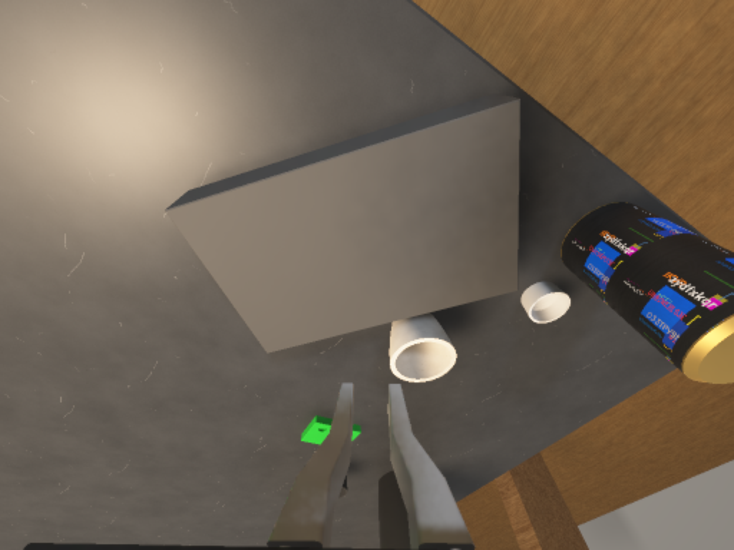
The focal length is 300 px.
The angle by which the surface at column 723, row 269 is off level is 90 degrees.
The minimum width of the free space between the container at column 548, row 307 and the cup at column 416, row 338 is 7.9 cm.
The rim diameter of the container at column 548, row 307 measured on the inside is 3.2 cm.
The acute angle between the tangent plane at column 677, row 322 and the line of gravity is 0 degrees.
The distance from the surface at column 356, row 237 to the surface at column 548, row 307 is 21.0 cm.
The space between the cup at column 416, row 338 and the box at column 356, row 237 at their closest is 1.0 cm.
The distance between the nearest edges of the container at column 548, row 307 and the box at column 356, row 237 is 4.2 cm.
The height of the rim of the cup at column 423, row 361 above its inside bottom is 4.8 cm.
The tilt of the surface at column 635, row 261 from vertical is 0 degrees.
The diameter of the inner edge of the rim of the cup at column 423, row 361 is 4.7 cm.
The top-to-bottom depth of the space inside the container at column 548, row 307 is 1.4 cm.
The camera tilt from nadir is 35 degrees.
